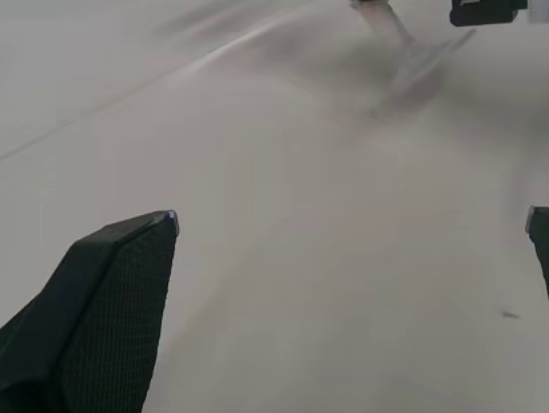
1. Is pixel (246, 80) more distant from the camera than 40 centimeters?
Nope
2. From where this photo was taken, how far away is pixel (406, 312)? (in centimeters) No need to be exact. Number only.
19
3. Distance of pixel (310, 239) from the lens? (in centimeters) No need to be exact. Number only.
22
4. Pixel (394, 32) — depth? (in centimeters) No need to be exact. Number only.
29
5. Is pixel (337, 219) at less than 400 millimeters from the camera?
Yep
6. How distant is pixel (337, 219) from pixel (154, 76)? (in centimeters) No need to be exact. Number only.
16
